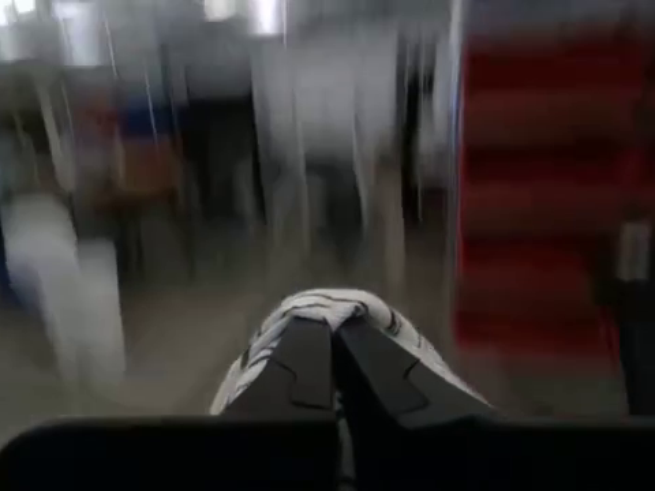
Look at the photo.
[request] Please report the distance between the lens and the spot at pixel (138, 75). Use m.
[reply] 2.90 metres
[request] What's the z-distance of the spot at pixel (250, 41) from the camera, in m?
[reply] 2.89 metres
[request] depth from camera for the spot at pixel (306, 386)
Use m.
[reply] 0.07 metres
[request] Relative to the camera, is the spot at pixel (612, 201) nearer than the spot at pixel (36, 23)? Yes or no?
[reply] yes
[request] Which of the spot at pixel (70, 77) or the spot at pixel (564, 37) is the shorter distance from the camera?
[reply] the spot at pixel (564, 37)
[request] For the log: distance between the spot at pixel (564, 37) and the spot at pixel (250, 41), in m?
[reply] 1.97 metres
